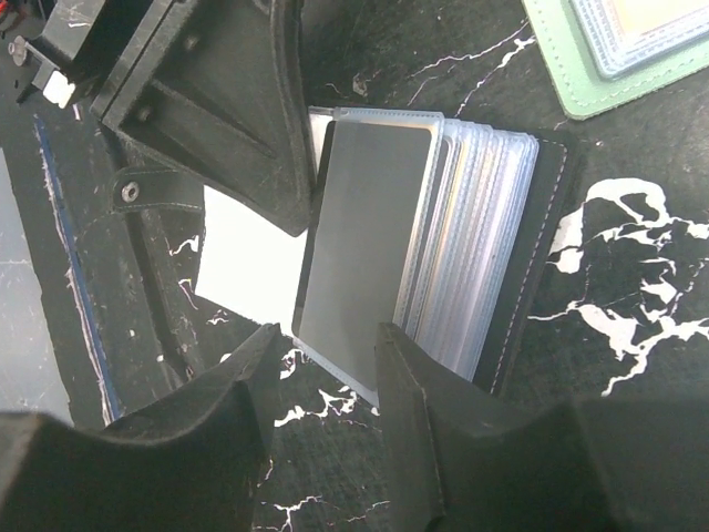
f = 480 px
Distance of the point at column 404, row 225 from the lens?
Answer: 151 millimeters
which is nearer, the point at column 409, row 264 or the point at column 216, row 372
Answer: The point at column 216, row 372
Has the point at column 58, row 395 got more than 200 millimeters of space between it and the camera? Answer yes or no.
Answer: Yes
